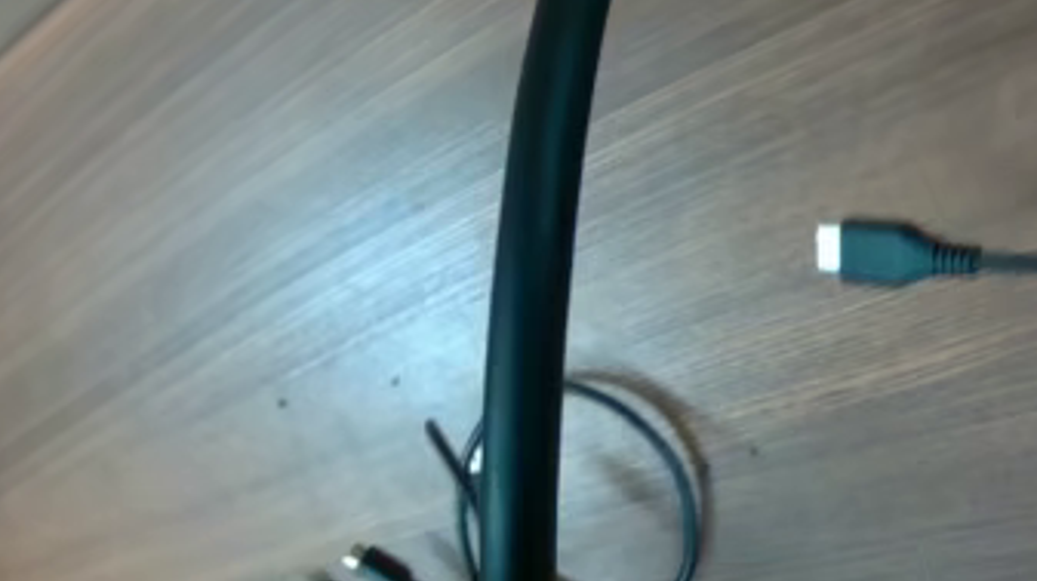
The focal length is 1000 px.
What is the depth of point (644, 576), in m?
0.460
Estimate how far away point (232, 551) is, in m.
0.597
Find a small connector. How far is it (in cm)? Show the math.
Position in the image: (881, 253)
Opposite edges: (816, 253), (980, 253)
Apparent size = 980 - 816 = 164 px
Physical size ~ 6.1 cm
Depth = focal length * physical size / apparent size = 1000 * 6.1 / 164 = 37.2 cm
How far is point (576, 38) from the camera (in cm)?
9.4
